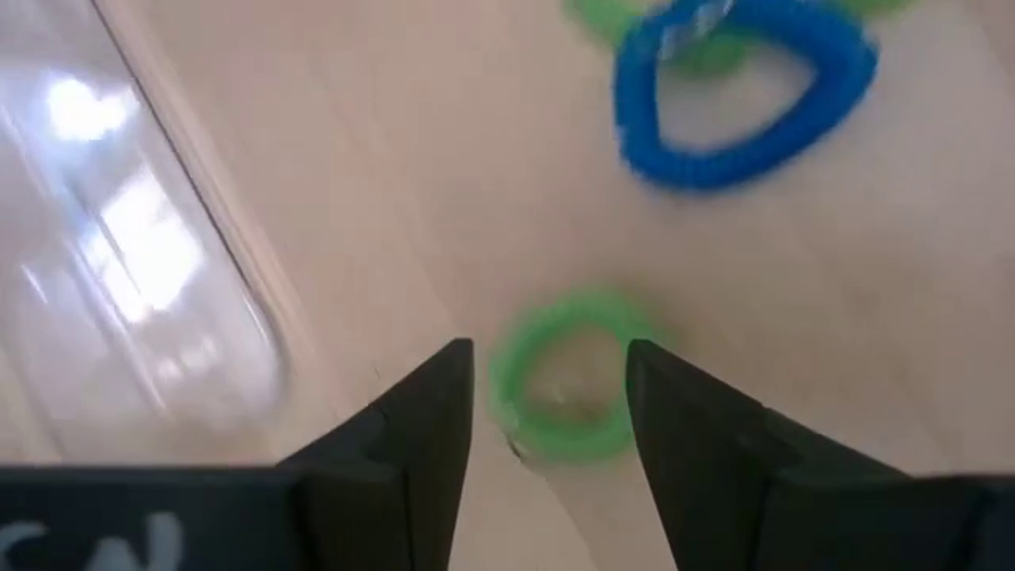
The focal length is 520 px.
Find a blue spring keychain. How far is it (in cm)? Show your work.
Location: (804, 26)
Opposite edges: (614, 96), (861, 96)
Apparent size = 861 - 614 = 247 px
Physical size ≈ 5.4 cm
Distance = focal length * physical size / apparent size = 520 * 5.4 / 247 = 11.4 cm
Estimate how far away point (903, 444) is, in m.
0.123
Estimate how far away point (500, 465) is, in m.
0.162
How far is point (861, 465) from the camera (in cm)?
5.9
